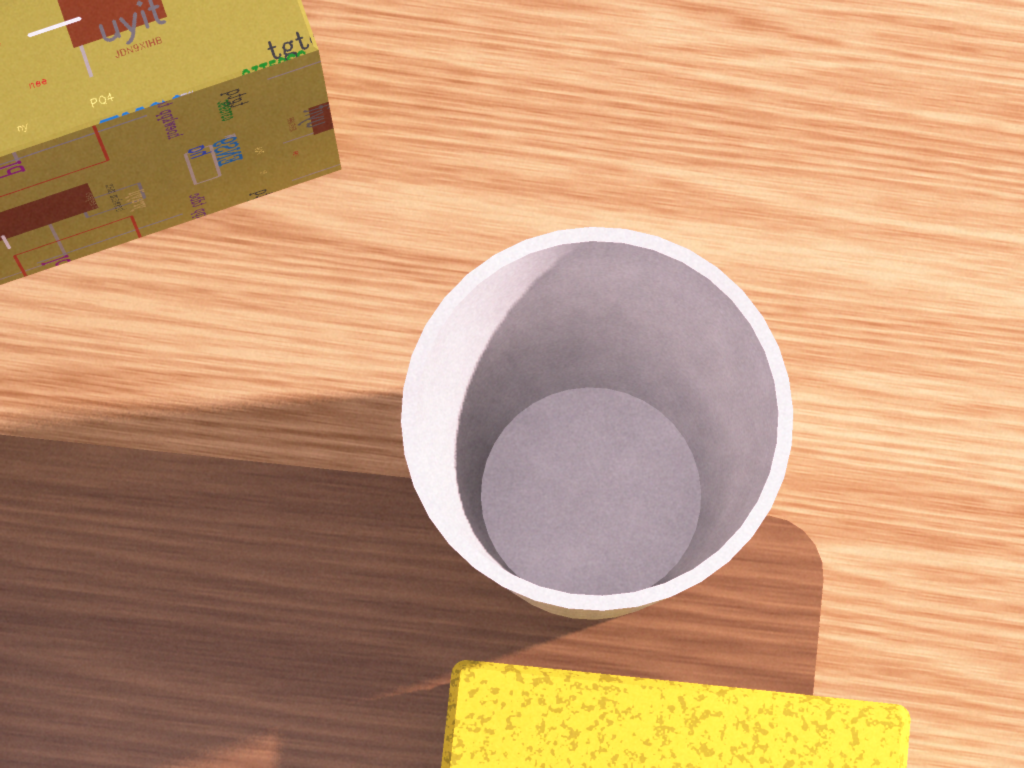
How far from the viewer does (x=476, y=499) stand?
2.689ft

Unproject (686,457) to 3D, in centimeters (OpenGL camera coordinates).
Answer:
(4.0, -1.7, -82.9)

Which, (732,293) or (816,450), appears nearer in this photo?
(732,293)

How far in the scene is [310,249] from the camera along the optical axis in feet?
2.772

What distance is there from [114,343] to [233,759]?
101mm

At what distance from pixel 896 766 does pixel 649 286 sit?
0.387ft

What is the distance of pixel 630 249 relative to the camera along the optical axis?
75.4 cm

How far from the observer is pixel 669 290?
767 millimetres

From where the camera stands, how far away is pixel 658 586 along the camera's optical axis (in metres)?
0.736

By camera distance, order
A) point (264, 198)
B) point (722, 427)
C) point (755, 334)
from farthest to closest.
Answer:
point (264, 198)
point (722, 427)
point (755, 334)

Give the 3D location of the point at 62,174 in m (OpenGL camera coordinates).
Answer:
(-0.097, 0.045, -0.780)

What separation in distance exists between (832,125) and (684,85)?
0.118ft

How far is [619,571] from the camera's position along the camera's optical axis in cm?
82.4

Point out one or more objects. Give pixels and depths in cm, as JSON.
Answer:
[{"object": "cup", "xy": [597, 420], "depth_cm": 83.1}]

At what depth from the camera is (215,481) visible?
833 mm

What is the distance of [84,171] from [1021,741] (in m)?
0.246

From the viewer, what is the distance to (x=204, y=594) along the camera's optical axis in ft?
2.714

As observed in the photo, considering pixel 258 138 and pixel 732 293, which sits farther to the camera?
pixel 258 138
